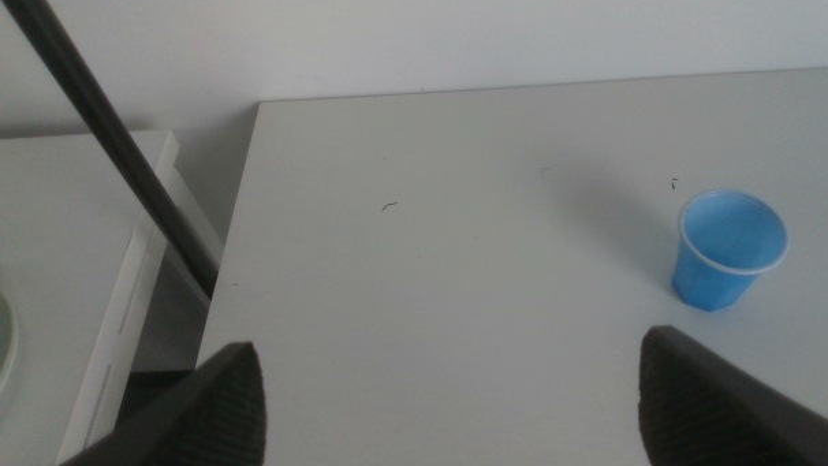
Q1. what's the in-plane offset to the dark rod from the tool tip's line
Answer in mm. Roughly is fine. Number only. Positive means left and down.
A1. 221, -57

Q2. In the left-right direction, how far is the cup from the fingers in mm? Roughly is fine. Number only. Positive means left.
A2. -217

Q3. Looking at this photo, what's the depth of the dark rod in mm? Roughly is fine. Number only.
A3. 326

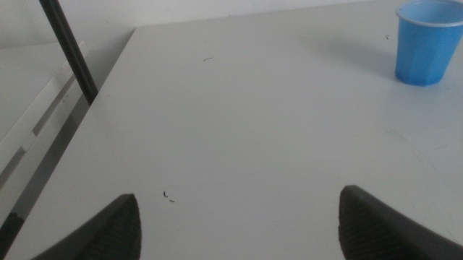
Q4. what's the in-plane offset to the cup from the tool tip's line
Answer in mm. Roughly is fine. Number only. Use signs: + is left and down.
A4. -216, -52

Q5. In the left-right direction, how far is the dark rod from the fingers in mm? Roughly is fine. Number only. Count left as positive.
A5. 197

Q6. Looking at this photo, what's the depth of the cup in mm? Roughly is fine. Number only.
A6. 362

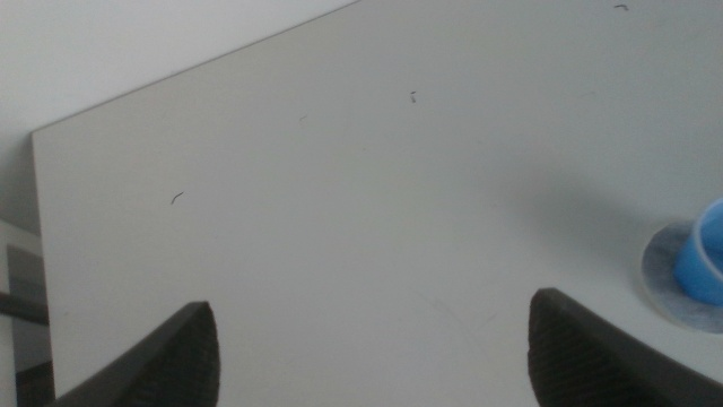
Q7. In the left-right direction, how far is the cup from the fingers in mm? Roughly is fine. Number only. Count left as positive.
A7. -224

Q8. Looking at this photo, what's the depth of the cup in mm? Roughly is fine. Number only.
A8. 347

